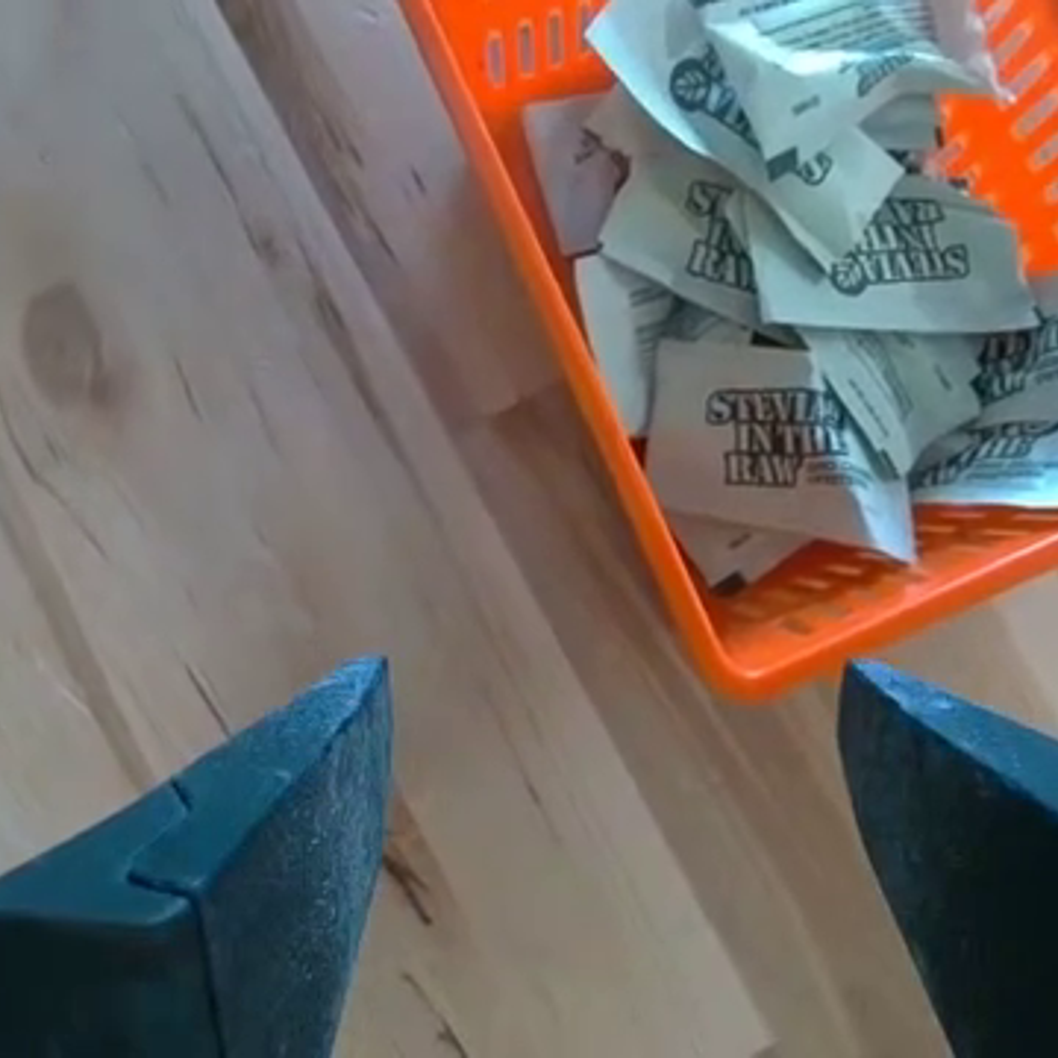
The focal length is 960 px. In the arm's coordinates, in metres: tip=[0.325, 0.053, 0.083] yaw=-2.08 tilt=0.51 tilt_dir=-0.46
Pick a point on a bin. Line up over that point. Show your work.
Bin: pixel (818, 636)
Spot straight below the gripper: (597, 689)
Offset right in the picture ≈ 0.034 m
Offset up in the picture ≈ 0.009 m
Picture right, in the arm's axes = (cos(yaw), sin(yaw)) = (cos(-2.08), sin(-2.08)) = (-0.487, -0.873)
Picture up, in the arm's axes = (-sin(yaw), cos(yaw)) = (0.873, -0.487)
Move = offset right * picture right + offset up * picture up = 0.034 * (-0.487, -0.873) + 0.009 * (0.873, -0.487) = (-0.009, -0.034) m
Target = tip + move = (0.325, 0.053) + (-0.009, -0.034) = (0.316, 0.019) m
Distance to move = sqrt((-0.009)^2 + (-0.034)^2) = 0.035 m
Lined up before the move (within 0.02 m)? 0.035 >= 0.02, so no
